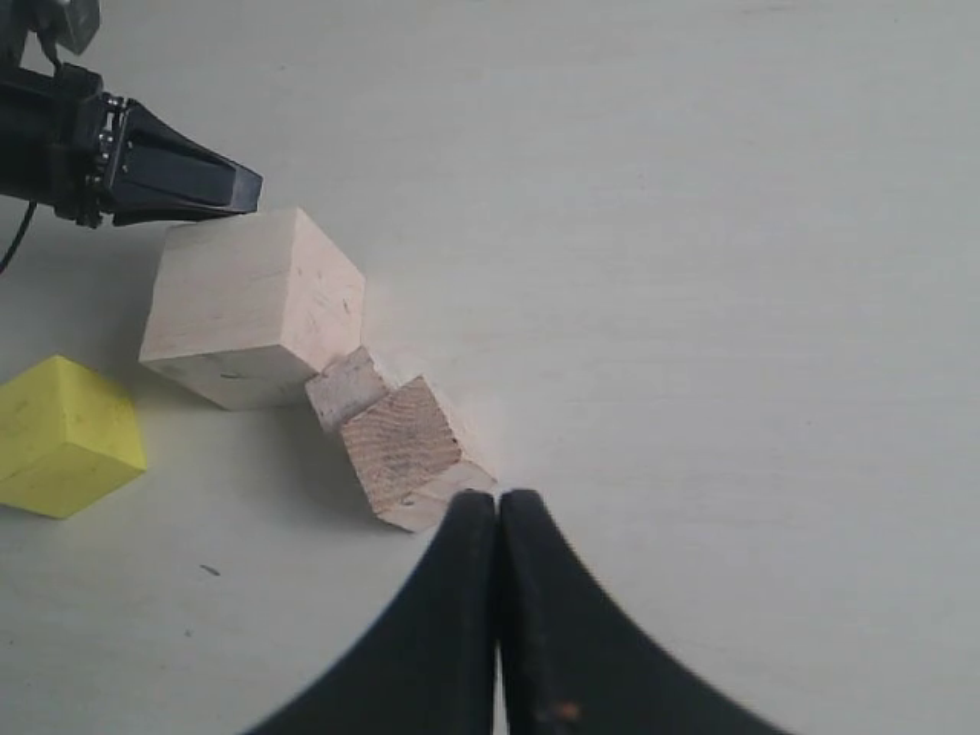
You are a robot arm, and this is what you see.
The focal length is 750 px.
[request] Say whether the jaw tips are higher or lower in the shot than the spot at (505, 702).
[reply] higher
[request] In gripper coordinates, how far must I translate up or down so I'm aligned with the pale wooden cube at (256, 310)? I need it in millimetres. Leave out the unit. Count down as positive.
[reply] 42
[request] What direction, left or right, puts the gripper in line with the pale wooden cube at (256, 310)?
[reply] left
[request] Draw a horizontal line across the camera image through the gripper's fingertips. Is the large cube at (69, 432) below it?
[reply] no
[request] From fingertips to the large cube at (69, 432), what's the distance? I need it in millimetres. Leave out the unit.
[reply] 357
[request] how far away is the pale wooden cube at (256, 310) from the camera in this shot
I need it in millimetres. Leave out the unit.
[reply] 368
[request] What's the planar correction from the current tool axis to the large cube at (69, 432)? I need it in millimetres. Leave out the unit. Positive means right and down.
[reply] [-218, 113]
